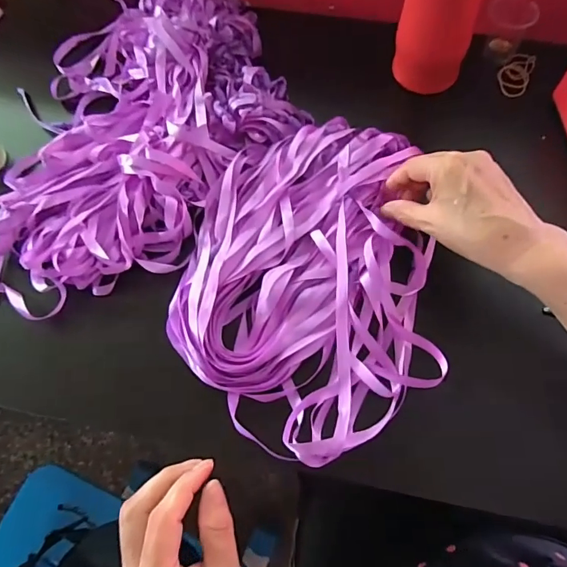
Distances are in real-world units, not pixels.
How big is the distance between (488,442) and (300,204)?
1.067 ft

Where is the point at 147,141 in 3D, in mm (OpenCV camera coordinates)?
(-123, -130, 418)

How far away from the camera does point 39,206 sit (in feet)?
1.396

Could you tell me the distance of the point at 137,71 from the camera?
1.610 feet

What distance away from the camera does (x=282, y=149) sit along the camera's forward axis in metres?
0.424

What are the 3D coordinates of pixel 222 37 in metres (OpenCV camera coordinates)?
(-0.063, -0.260, 0.475)

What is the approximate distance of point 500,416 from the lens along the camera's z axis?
45.7cm

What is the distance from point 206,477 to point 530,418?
0.337m

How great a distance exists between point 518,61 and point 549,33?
36.3 centimetres

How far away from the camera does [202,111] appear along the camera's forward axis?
0.442m

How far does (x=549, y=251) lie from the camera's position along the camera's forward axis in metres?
0.284

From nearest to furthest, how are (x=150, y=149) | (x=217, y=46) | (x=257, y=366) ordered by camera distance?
(x=257, y=366) → (x=150, y=149) → (x=217, y=46)

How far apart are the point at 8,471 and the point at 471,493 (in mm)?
1150

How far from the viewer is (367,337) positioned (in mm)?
363

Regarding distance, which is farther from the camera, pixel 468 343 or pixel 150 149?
pixel 468 343

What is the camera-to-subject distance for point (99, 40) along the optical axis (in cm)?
54.5

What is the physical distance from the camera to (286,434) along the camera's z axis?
1.115 feet

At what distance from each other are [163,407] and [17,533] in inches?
12.55

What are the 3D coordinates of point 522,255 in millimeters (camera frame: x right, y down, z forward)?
(165, -19, 291)

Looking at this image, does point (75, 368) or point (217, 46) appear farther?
point (75, 368)

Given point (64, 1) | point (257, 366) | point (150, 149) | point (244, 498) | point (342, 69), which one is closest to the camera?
point (257, 366)

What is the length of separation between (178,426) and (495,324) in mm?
713

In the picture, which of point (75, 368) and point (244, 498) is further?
point (244, 498)
